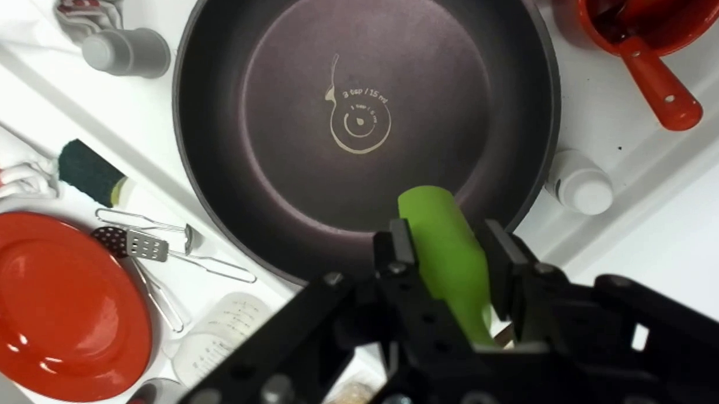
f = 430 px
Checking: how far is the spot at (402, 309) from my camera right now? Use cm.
10.3 cm
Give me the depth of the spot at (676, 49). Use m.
0.270 m
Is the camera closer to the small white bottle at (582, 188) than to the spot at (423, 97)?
Yes
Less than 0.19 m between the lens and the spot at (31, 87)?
No
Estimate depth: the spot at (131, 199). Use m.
0.471 m
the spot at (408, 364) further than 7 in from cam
No
